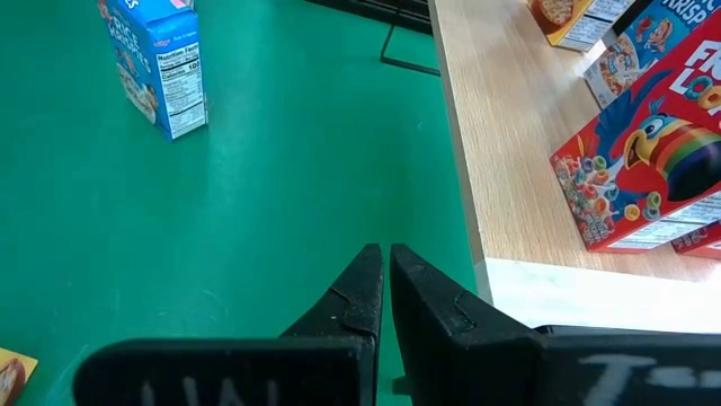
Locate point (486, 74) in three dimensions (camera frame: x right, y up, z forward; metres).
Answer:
(0.101, 0.100, 0.289)

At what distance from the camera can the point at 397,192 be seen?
39.0 cm

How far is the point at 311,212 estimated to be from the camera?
0.349 m

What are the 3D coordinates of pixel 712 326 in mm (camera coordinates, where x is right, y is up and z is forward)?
(208, -74, 214)

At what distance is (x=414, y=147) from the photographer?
431 millimetres

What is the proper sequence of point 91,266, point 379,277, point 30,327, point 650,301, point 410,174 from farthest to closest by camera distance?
point 410,174 > point 91,266 > point 30,327 > point 650,301 > point 379,277

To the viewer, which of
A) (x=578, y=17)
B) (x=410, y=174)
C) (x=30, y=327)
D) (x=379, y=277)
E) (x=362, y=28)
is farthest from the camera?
(x=362, y=28)

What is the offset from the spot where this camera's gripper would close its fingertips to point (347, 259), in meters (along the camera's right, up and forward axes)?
(-0.020, -0.035, 0.225)

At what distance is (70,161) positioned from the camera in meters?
0.310

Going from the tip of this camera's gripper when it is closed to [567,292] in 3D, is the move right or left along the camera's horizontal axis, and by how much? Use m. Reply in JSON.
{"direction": "right", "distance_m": 0.104}

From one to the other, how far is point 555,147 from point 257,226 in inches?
9.82

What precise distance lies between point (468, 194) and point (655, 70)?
114 mm

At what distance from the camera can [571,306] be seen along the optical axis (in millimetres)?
195

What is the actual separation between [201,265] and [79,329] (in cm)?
8.8

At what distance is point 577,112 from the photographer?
29.8 cm

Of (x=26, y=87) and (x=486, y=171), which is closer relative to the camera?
(x=486, y=171)

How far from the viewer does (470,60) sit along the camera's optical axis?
0.294 meters

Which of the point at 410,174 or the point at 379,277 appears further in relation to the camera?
the point at 410,174

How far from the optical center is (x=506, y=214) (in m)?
0.217

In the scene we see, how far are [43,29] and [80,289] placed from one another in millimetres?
290

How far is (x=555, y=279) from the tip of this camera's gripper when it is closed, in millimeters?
137

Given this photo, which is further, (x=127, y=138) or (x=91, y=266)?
(x=127, y=138)

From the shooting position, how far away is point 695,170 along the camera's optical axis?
168mm

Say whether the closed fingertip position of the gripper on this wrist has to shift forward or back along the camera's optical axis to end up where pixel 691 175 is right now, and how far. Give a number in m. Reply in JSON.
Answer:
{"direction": "forward", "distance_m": 0.060}

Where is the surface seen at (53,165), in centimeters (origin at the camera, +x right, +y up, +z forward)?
(-25.6, 3.0, 30.4)

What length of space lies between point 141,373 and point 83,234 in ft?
1.037

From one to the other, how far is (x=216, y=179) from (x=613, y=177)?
30.7 centimetres
